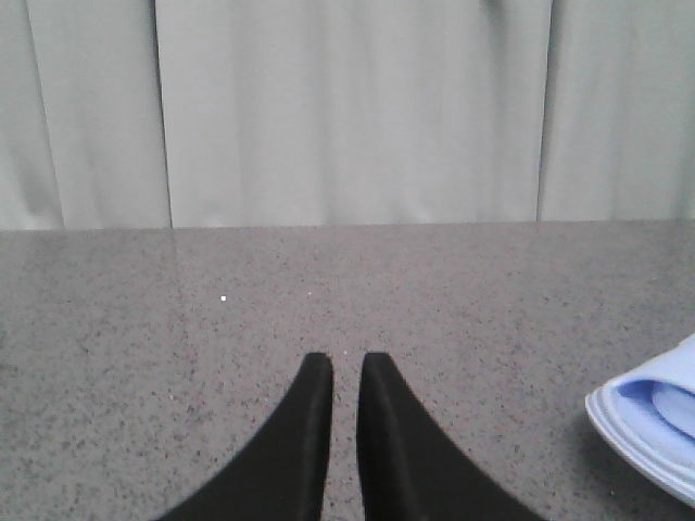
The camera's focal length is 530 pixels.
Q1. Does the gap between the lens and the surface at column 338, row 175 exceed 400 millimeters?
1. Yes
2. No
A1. 1. Yes

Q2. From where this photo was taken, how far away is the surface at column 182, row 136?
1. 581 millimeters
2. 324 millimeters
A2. 1. 581 millimeters

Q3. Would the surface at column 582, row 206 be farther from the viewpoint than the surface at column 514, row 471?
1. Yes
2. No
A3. 1. Yes

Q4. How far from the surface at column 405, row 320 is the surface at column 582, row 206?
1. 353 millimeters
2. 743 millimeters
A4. 1. 353 millimeters

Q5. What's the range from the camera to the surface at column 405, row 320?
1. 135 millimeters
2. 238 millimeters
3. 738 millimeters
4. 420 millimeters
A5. 4. 420 millimeters

